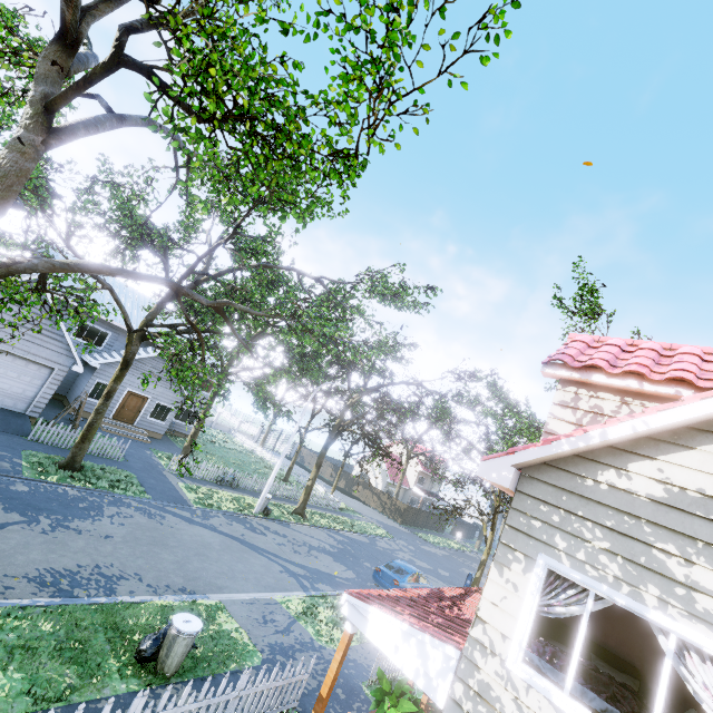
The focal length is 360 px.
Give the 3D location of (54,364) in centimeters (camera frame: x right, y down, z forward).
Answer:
(-1486, 41, 1752)

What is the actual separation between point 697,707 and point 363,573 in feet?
51.3

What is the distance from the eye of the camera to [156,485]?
58.1 feet

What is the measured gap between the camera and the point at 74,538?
10664 millimetres

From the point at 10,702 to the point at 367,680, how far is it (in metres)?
8.27

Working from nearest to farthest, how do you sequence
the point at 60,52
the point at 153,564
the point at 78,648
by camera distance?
the point at 60,52
the point at 78,648
the point at 153,564

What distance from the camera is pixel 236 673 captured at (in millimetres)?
8281

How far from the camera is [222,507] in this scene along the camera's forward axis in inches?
752

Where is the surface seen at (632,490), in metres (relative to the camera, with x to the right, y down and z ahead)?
(3.43, 1.67, 4.43)

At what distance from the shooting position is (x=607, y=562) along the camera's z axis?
4.29m

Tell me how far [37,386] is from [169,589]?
13.3 m

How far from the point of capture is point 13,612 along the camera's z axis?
7.39 m

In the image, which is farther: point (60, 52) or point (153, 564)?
point (153, 564)

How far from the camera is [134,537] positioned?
1223 centimetres

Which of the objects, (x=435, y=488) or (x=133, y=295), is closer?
(x=133, y=295)

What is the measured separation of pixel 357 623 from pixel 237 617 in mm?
6765

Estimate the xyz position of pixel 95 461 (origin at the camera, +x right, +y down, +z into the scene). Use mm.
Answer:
(-12423, 5006, 16953)

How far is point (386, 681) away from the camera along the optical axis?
6.70 m

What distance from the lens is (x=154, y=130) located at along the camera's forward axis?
5.04 meters

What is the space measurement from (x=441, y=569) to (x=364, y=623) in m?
26.1

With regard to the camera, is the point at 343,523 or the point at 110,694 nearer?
the point at 110,694

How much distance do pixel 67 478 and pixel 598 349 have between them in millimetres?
18400

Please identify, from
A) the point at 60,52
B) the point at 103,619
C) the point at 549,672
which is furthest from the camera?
the point at 103,619
